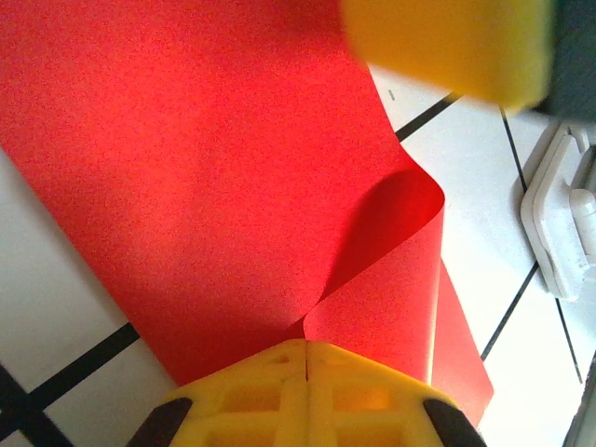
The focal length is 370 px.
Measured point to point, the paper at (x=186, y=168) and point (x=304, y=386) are 2 inches apart.
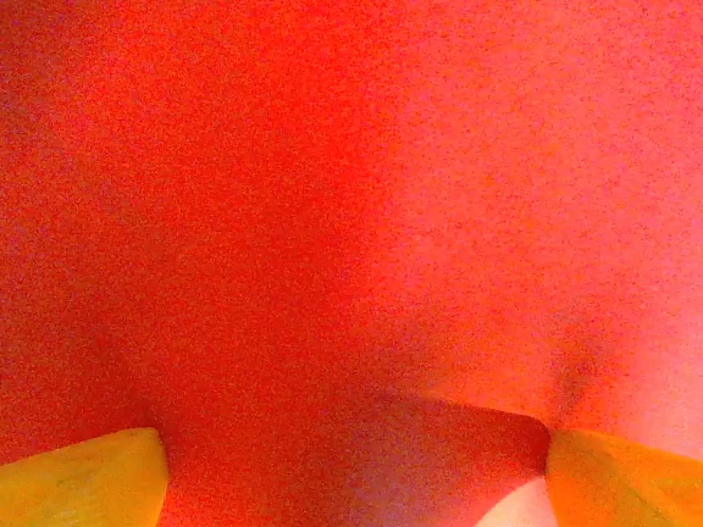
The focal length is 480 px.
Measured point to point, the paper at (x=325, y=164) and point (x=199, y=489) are 3 inches apart.
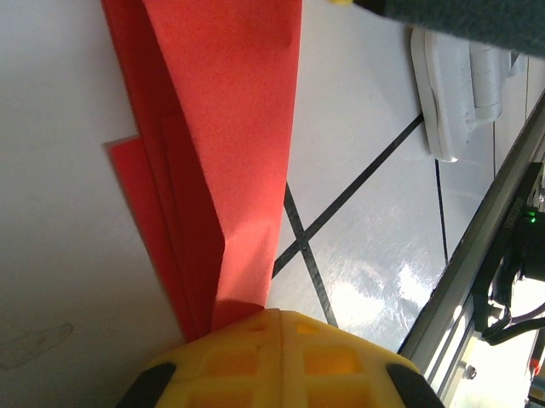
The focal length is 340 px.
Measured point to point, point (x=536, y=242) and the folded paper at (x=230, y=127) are 13 inches apart.
